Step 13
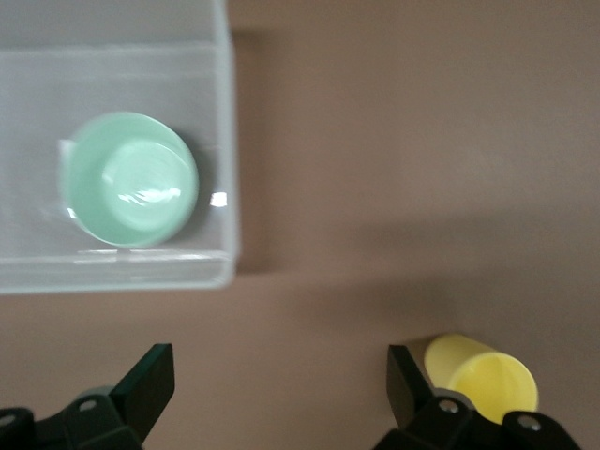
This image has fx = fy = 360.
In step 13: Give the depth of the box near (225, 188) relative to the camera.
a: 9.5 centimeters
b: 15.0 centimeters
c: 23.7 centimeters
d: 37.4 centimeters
d
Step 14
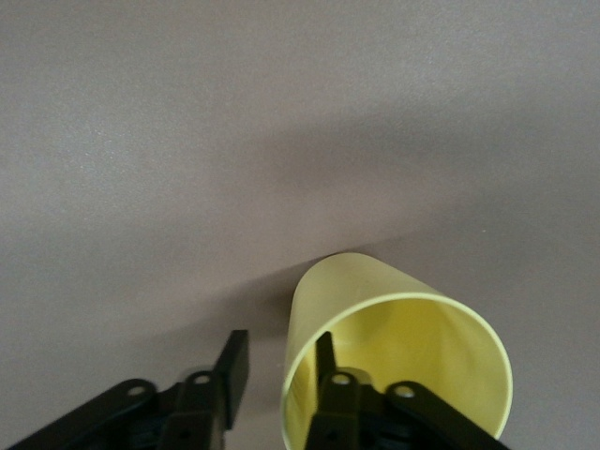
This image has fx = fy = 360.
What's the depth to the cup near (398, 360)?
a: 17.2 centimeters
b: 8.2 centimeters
a
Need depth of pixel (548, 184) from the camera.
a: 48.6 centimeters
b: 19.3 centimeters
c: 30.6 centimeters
b
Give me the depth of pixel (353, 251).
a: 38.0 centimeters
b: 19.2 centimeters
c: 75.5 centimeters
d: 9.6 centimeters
b
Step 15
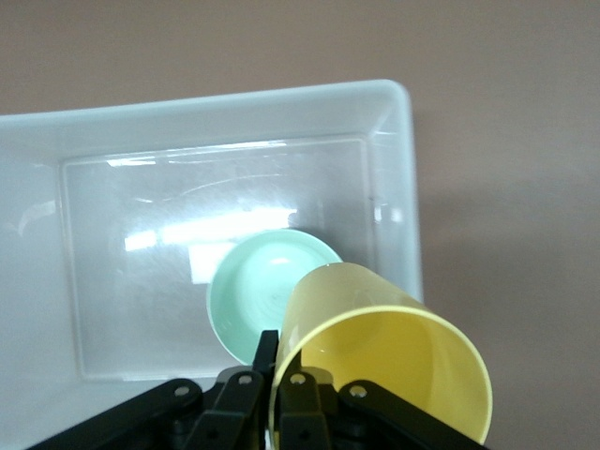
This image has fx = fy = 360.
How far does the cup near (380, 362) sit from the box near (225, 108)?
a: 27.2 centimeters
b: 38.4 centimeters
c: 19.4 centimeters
c
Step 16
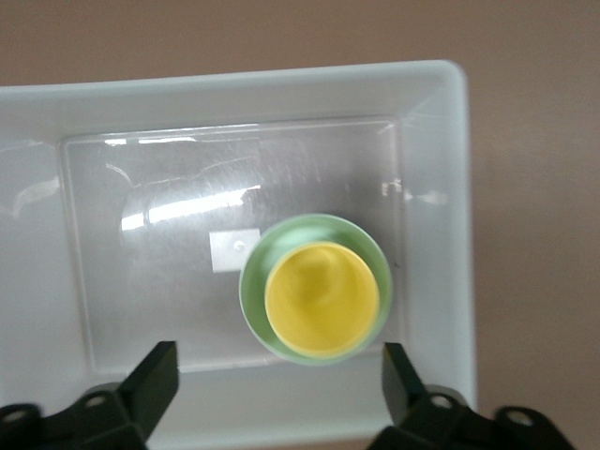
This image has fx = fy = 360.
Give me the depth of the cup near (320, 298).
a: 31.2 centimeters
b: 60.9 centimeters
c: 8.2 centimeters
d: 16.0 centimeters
a
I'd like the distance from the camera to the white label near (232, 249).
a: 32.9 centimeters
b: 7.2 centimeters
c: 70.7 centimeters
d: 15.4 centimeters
a
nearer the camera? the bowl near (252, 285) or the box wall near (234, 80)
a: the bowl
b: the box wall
b
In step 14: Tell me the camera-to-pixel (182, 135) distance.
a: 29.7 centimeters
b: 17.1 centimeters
b
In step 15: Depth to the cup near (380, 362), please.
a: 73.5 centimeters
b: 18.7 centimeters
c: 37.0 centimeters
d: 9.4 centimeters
b
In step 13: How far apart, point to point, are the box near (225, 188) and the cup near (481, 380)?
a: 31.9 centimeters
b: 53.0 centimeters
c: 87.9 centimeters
a
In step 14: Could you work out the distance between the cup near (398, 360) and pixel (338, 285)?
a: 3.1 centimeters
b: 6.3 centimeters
b
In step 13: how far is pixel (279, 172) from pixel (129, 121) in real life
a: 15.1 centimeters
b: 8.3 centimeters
a
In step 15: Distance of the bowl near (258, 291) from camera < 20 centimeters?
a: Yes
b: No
b
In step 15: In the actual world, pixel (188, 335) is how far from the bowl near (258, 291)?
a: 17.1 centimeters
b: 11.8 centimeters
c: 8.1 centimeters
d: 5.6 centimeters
c
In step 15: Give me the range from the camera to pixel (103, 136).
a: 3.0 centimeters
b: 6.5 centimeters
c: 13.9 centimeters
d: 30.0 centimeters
d
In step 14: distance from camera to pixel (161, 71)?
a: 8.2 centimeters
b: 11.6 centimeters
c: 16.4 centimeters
c
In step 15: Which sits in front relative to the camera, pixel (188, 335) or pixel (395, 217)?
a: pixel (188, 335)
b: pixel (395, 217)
b
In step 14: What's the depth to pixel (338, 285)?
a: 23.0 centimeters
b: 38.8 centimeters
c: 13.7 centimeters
c
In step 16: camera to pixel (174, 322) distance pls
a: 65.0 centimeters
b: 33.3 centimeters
b
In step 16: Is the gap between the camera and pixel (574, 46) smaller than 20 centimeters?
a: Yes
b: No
b
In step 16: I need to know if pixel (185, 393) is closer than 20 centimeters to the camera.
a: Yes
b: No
b
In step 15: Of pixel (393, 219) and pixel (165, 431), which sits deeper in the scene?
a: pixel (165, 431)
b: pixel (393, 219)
b
